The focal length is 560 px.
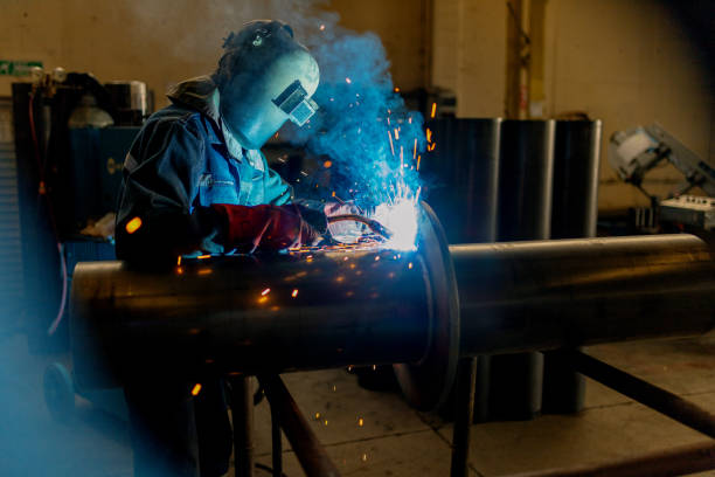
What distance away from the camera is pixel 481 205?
3010 millimetres

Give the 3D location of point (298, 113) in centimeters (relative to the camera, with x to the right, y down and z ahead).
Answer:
(-21, -44, 196)

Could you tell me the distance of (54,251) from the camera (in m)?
4.32

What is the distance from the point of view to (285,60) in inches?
72.3

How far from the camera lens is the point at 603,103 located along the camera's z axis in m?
6.96

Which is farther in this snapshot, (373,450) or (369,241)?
(373,450)

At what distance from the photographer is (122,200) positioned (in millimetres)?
1590

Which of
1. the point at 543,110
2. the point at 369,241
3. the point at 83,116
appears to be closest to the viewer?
the point at 369,241

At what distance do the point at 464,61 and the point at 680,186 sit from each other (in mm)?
2569

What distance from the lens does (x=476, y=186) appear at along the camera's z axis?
2.99 metres

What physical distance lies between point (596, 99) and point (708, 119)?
1.86 meters

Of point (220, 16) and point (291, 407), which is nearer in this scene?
point (291, 407)

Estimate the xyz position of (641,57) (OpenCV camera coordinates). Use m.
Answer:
(3.60, -2.28, 7.05)

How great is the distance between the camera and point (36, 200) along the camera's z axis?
4.26 meters

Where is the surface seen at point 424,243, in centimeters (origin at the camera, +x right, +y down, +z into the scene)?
(15, 1, 124)

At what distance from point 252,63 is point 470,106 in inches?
190

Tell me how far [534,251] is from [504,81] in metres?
5.53

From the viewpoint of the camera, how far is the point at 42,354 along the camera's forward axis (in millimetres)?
4207

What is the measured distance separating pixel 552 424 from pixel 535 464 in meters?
0.46

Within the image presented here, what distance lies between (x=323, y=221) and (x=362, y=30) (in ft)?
15.8

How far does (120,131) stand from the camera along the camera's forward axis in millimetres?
4016

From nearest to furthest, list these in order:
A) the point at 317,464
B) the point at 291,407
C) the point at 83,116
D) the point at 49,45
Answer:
1. the point at 317,464
2. the point at 291,407
3. the point at 83,116
4. the point at 49,45

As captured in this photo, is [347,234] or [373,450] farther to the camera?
[373,450]
